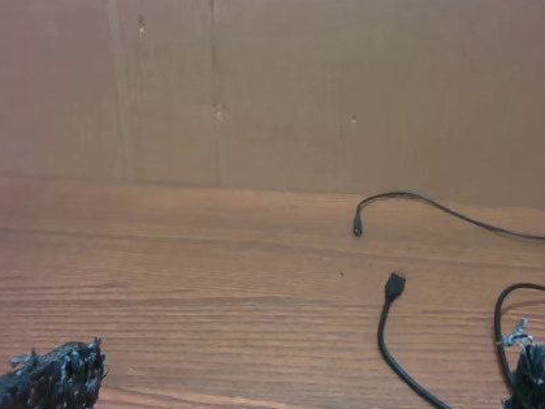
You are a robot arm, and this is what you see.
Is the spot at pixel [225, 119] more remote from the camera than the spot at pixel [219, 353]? yes
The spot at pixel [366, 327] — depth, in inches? approximately 14.4 inches
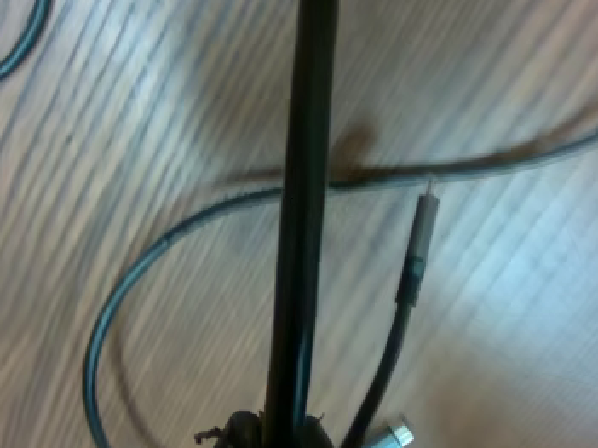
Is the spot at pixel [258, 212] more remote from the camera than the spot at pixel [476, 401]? no
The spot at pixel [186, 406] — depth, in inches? approximately 9.7 inches
